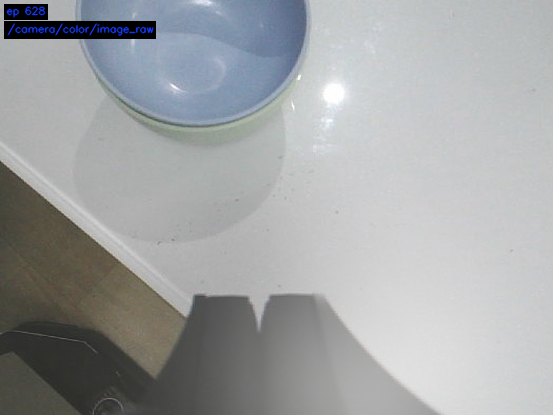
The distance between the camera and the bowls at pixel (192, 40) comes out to 35.2 centimeters.
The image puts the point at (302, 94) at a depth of 36.9 centimeters.
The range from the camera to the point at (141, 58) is 33.8 centimeters.
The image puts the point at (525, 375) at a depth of 31.3 centimeters.
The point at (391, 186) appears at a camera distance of 34.8 centimeters.
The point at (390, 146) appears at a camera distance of 35.8 centimeters.
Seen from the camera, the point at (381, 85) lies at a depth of 37.5 centimeters.
